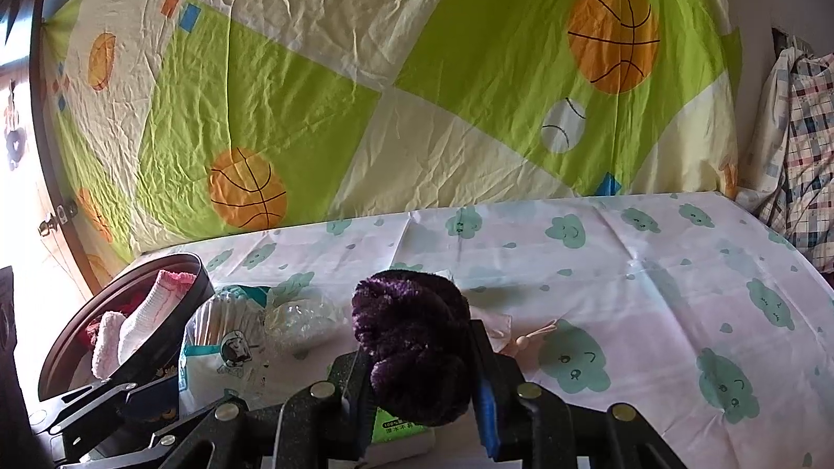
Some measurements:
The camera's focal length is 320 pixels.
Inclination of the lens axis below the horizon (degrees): 26
